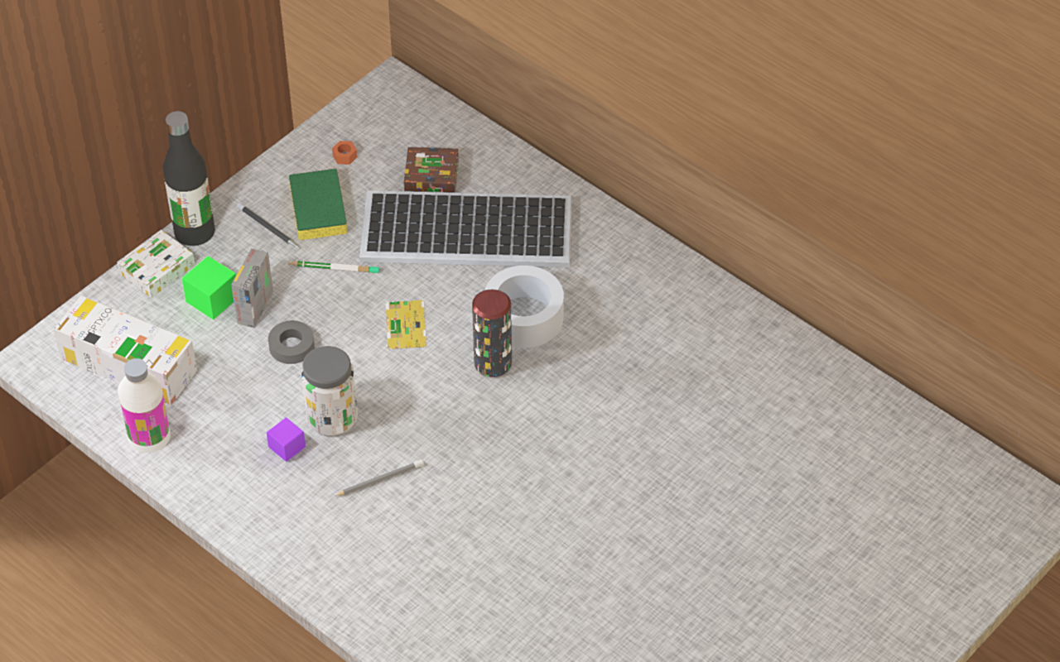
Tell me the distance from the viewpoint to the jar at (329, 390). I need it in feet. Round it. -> 11
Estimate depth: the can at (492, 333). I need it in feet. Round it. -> 11
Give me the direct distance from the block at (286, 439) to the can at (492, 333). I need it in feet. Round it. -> 1
